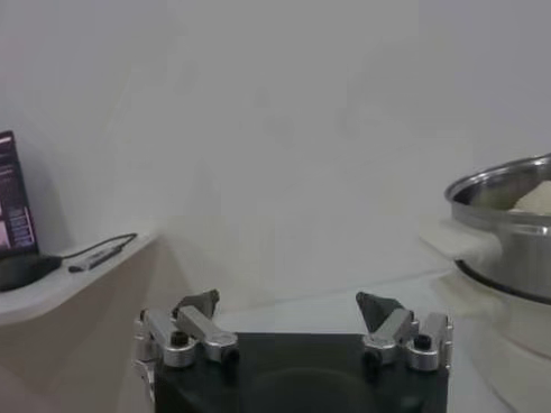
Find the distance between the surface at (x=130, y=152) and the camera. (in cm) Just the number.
74.3
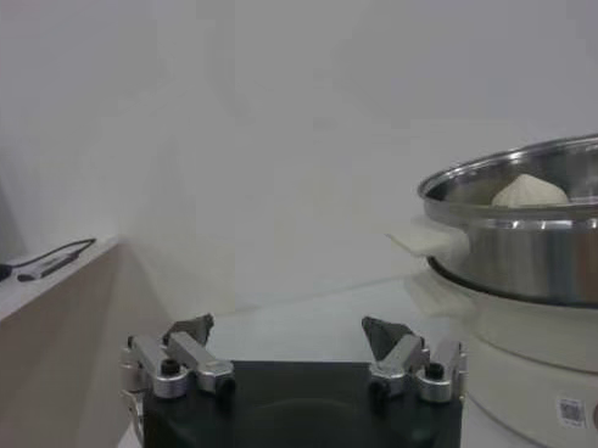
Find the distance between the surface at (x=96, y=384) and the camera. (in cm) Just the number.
82.1
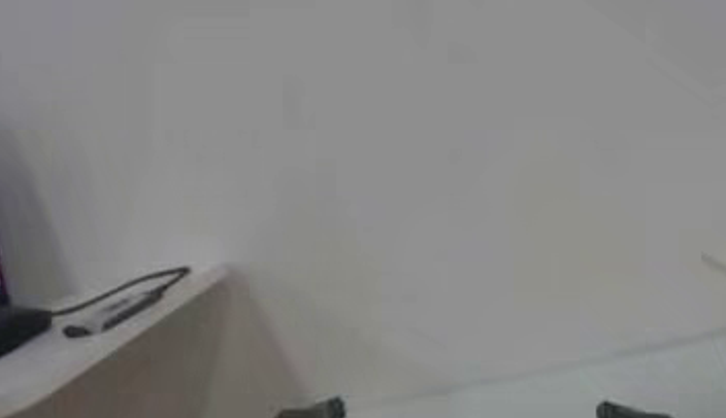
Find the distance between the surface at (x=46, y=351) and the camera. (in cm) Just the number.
55.9
